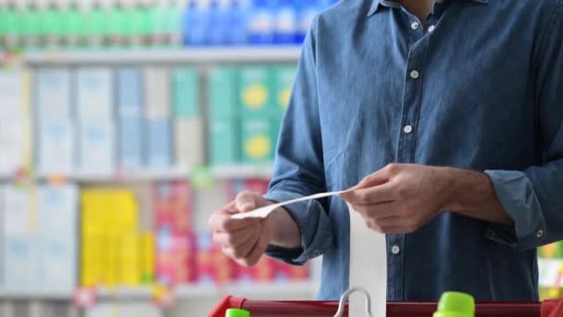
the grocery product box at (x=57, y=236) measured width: 0.1 m.
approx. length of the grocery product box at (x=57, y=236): 0.3 m.
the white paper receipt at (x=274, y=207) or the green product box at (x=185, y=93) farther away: The green product box.
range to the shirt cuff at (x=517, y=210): 2.1 m.
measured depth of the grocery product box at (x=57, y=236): 4.0 m.
